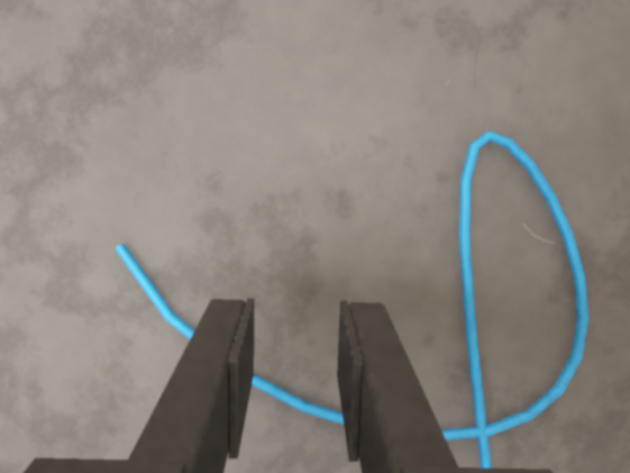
the point at 20,438 distance from viewpoint (mm): 186
the point at 191,185 camera range (mm): 185
estimated depth of the point at 51,270 (mm): 184
3D distance between the point at 411,340 and the point at 323,440 (mm): 49
